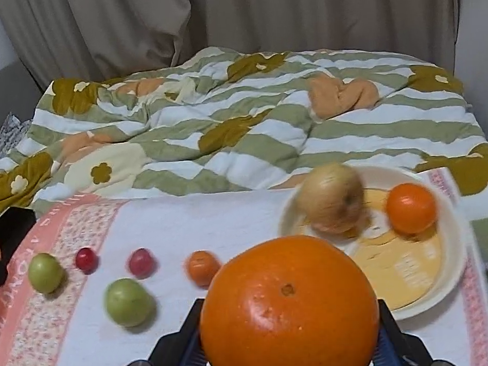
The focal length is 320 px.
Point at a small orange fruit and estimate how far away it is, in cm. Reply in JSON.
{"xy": [411, 207], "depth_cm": 30.8}
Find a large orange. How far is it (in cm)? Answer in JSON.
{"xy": [291, 309], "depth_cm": 8.2}
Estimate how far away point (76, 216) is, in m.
0.43
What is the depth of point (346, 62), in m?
1.06
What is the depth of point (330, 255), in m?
0.10
